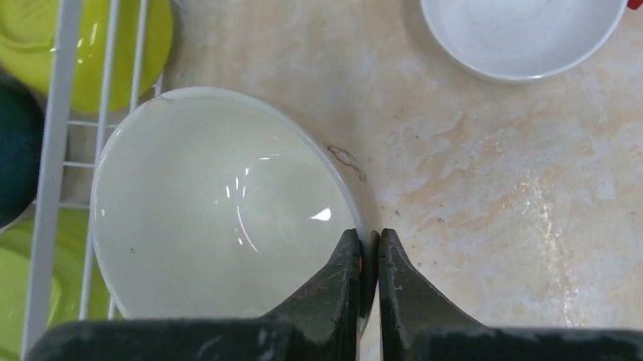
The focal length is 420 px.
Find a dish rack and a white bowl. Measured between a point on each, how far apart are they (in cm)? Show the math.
Dish rack: pixel (61, 122), depth ≈ 20.0 cm
White bowl: pixel (524, 1), depth ≈ 27.0 cm
Gap in the image plane ≈ 26.2 cm
Depth gap = 27.0 - 20.0 = 7.0 cm
Total distance = sqrt(gap in the image plane^2 + depth gap^2) = sqrt(26.2^2 + 7.0^2) = 27.1 cm
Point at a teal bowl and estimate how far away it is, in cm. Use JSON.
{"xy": [7, 115], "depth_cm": 27.2}
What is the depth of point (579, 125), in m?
0.270
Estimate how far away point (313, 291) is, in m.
0.089
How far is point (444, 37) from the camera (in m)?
0.243
